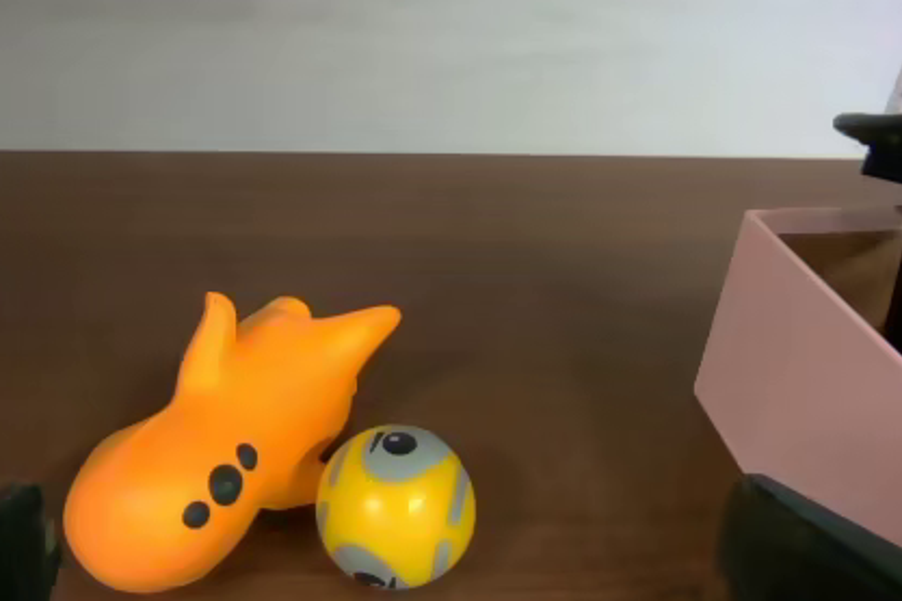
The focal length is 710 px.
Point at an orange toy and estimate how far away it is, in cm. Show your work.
Location: (215, 461)
Endpoints: (119, 589), (317, 321)
Size in the image = √((317 − 119)² + (589 − 321)²) = 333 px
Physical size ≈ 12.7 cm
Depth = focal length × physical size ÷ size in the image = 710 × 12.7 ÷ 333 = 27.1 cm
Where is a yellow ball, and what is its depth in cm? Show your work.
Location: (394, 504)
Endpoints: (395, 426), (395, 589)
Size in the image = 589 − 426 = 163 px
Physical size ≈ 5.5 cm
Depth = focal length × physical size ÷ size in the image = 710 × 5.5 ÷ 163 = 24.0 cm
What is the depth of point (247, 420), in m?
0.269
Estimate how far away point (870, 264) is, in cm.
30.4
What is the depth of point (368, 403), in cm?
35.0
